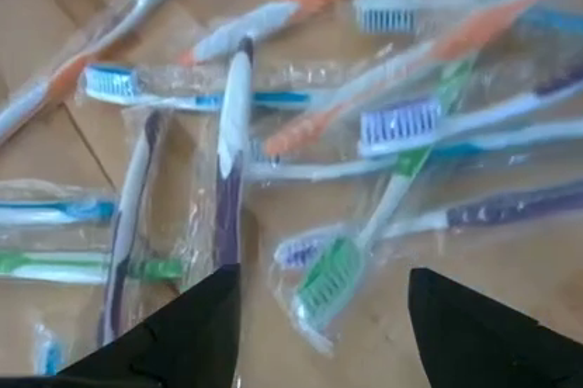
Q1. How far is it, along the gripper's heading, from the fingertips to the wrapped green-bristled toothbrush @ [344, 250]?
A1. around 0.045 metres

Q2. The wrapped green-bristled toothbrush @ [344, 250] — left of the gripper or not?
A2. no

